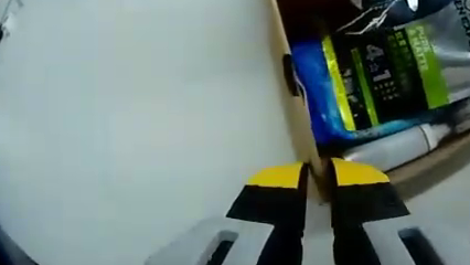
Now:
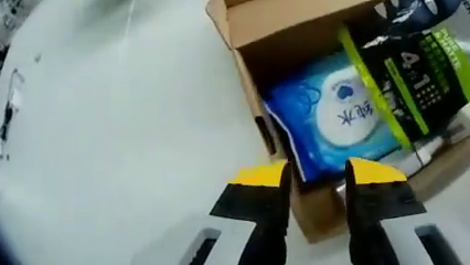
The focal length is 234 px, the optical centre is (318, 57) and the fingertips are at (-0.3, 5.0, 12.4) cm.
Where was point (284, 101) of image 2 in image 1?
[301, 58]
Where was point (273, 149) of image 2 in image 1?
[294, 92]
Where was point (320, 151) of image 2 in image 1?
[330, 116]
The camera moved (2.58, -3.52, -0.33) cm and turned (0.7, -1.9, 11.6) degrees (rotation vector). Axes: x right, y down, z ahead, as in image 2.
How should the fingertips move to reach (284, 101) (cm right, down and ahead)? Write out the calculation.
Same point in image 1: (301, 58)
Lens distortion: small
Without the rotation = (301, 58) rotated by (-0.7, 1.9, -11.6) degrees = (310, 63)
Disparity in y = 63 − 101 = -38 px
Pixels from centre = 63 − 57 = 6 px
Depth = (focal length × move down − pixels from centre × move ahead) / disparity = (234 × (-3.52) − 6 × (-0.33)) / (-38) = (-823.68 − (-1.98)) / (-38) = -821.7 / (-38) = 21.6 cm
Right of the camera = (x − centre x) × depth / focal length = (284 − 318) × 21.6 / 234 = -3.1 cm
Down from the camera = (y − centre y) × depth / focal length = (101 − 57) × 21.6 / 234 = 4.1 cm
From the fingertips = (right, down, depth) − fingertips = (-3.1, 4.1, 21.6) − (-0.3, 5.0, 12.4) = (-2.8, -0.9, 9.2) cm
If I closed now, would that point be between the fingertips? no
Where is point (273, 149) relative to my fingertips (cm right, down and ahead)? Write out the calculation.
Same point in image 1: (294, 92)
Lens distortion: too large to triangulate
Estimated depth ≈ 14.8 cm
Right of the camera ≈ -3.1 cm
Down from the camera ≈ 6.2 cm
From the fingertips = (right, down, depth) − fingertips = (-3.1, 6.2, 14.8) − (-0.3, 5.0, 12.4) = (-2.8, 1.2, 2.4) cm
If I closed now, would that point be between the fingertips? no
